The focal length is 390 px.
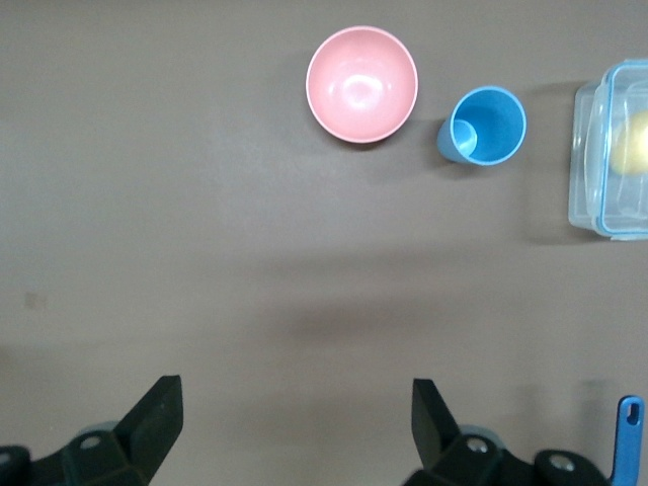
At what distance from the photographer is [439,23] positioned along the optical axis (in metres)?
0.509

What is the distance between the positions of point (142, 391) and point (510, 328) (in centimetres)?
54.2

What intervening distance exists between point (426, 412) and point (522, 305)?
0.495 m

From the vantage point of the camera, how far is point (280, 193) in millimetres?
536

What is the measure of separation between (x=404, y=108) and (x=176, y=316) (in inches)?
16.45

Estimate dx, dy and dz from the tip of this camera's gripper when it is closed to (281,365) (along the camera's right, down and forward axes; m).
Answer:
(-0.053, 0.114, 0.401)

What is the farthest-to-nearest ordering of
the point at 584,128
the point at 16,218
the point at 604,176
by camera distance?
the point at 16,218 → the point at 584,128 → the point at 604,176

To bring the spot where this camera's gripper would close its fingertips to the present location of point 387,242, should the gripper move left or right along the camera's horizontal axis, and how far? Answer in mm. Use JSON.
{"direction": "right", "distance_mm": 95}

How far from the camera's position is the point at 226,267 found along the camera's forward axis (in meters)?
0.548

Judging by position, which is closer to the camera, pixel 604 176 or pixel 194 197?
pixel 604 176

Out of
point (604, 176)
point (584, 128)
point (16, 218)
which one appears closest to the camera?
point (604, 176)

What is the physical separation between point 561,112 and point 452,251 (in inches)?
9.26

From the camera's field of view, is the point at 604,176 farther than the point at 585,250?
No

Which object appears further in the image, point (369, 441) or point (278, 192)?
point (369, 441)

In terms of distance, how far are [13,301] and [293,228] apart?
416 mm

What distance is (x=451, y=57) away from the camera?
1.687 ft

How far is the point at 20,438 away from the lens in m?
0.580

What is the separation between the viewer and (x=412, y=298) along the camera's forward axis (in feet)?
1.811

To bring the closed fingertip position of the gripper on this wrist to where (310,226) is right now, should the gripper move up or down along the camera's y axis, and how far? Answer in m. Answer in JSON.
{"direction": "up", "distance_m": 0.085}

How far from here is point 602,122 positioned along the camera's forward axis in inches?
18.17

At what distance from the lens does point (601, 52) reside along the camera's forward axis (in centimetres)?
51.3

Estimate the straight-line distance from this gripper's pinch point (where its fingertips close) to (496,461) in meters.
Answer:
0.085

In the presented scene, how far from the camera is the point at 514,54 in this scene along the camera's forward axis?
51.3cm

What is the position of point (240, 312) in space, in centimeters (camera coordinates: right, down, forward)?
(-12.2, 9.6, 55.5)

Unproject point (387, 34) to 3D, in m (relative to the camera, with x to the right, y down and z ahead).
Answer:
(0.072, -0.248, 0.461)

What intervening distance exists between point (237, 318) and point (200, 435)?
0.191 metres

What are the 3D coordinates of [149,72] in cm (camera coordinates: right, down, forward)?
(-23.7, -23.0, 51.9)
